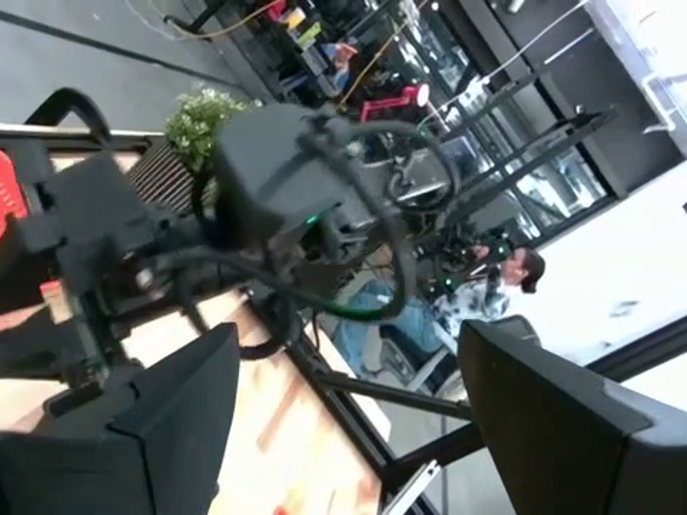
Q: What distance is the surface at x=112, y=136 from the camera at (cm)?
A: about 68.8 centimetres
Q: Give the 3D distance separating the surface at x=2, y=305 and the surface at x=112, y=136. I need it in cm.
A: about 53.4 centimetres
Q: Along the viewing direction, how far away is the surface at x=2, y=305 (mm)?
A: about 230 millimetres
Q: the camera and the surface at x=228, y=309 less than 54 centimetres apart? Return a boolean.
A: false
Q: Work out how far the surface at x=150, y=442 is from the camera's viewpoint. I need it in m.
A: about 0.058 metres
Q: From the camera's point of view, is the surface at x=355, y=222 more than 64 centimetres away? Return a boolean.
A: false
